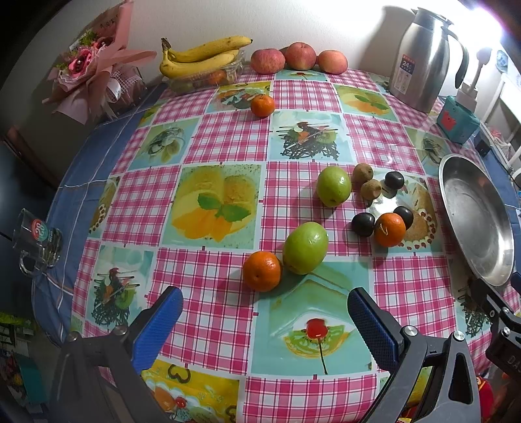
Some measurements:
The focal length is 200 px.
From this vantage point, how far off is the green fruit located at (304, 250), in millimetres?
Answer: roughly 167 mm
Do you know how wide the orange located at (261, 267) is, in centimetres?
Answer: roughly 3.4 cm
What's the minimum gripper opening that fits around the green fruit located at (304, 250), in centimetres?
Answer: roughly 4.9 cm
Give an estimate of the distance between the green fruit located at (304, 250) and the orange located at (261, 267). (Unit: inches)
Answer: roughly 1.6 in
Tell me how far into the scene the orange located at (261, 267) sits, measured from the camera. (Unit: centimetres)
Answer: roughly 16.8 cm
